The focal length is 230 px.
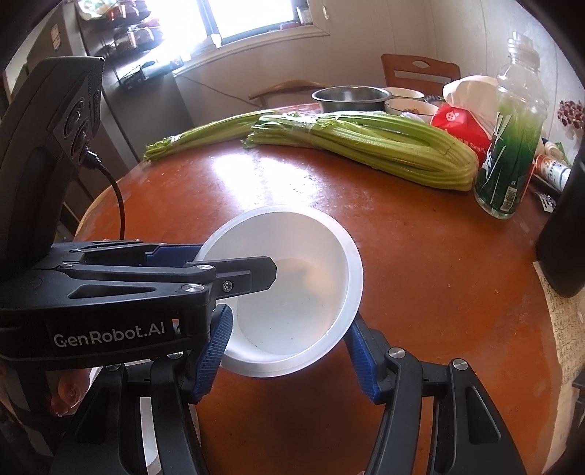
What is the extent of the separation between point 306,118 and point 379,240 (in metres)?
0.241

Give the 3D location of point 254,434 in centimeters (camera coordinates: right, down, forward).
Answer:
(-2.5, 13.6, 12.4)

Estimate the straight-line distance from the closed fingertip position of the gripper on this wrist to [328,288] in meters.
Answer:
0.034

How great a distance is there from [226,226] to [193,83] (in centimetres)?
139.3

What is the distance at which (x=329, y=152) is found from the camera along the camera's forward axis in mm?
335

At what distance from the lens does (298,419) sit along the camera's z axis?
0.128 metres

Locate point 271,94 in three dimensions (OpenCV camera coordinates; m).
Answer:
(-0.095, -0.870, 1.042)

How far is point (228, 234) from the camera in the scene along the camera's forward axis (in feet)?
0.495

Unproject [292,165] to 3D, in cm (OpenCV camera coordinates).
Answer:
(0.5, -13.0, 32.9)

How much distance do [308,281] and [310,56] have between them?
1.267 meters

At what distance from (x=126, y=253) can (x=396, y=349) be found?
151 millimetres

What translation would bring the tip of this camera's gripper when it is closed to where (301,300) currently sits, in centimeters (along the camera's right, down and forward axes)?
(0.7, -0.2, 2.5)

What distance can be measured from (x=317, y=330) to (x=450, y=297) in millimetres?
124

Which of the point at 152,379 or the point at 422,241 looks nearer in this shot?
the point at 152,379

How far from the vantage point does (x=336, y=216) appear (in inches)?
9.53

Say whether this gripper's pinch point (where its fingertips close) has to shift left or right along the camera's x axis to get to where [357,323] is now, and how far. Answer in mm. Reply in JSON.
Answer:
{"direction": "right", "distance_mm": 30}

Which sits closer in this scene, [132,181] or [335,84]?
[132,181]

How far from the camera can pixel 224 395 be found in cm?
14.7

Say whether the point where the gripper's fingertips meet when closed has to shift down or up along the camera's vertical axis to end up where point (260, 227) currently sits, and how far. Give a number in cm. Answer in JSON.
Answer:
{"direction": "up", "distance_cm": 5.3}

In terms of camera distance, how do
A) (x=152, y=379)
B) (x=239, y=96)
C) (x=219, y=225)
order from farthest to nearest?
(x=239, y=96) → (x=219, y=225) → (x=152, y=379)

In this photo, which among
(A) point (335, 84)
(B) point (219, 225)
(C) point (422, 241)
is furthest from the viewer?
(A) point (335, 84)

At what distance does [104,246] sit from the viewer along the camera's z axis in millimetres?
104

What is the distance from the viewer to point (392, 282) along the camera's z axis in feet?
0.591

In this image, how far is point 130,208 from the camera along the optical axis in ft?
1.249

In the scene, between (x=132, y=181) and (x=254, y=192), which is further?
(x=132, y=181)

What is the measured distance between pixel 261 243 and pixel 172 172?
0.394 m

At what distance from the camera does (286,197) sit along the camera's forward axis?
281 millimetres
